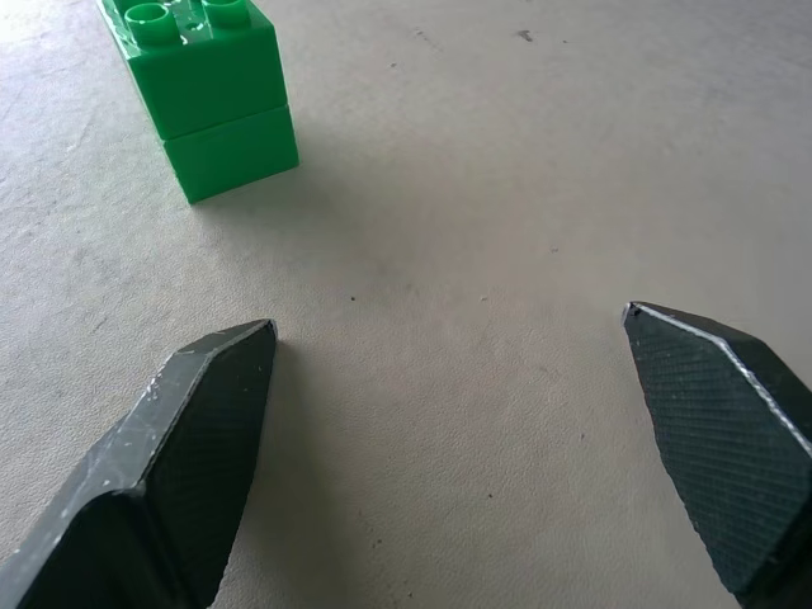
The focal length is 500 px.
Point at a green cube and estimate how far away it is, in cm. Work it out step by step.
Position in the image: (209, 93)
Endpoints: (131, 70), (272, 29)
Size in the image = sqrt((272 - 131)**2 + (70 - 29)**2) = 147 px
Real size ~ 3.0 cm
Depth = focal length * real size / size in the image = 500 * 3.0 / 147 = 10.2 cm
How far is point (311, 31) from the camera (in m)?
0.184
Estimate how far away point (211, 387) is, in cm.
7.1
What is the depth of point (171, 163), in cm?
11.9
